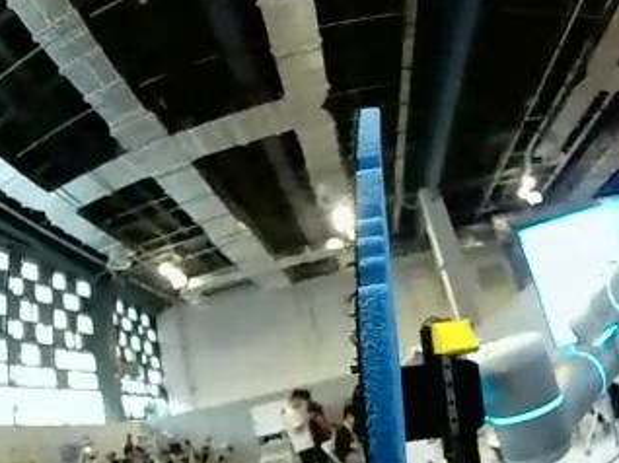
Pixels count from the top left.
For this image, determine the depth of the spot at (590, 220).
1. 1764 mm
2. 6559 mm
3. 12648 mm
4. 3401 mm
1. 1764 mm

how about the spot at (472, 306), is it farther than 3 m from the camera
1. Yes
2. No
1. Yes

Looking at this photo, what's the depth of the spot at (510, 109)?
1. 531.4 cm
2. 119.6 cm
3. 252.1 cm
1. 531.4 cm

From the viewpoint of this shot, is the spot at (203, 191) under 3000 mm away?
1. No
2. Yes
1. No

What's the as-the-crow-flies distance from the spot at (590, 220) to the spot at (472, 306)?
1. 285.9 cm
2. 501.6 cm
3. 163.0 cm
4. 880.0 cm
2. 501.6 cm

